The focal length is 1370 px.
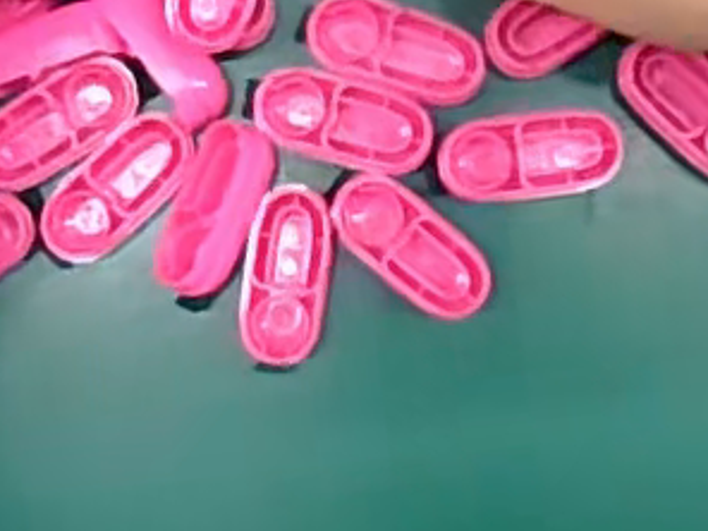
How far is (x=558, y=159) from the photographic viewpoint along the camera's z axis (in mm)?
263

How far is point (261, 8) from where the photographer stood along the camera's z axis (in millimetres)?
257

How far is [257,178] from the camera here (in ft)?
0.860

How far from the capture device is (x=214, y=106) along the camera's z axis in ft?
0.854

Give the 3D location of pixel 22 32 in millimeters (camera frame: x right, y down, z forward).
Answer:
(-63, -44, 256)

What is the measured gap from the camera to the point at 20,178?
263 mm

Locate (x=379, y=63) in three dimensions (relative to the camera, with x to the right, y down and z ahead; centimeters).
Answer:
(0.5, -3.8, 26.0)

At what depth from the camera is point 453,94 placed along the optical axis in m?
0.261

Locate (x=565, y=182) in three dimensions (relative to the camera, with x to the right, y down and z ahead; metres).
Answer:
(0.040, -0.016, 0.262)

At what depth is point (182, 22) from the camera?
247 mm

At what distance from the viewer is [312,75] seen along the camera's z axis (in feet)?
0.857

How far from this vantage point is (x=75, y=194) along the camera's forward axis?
0.855 ft
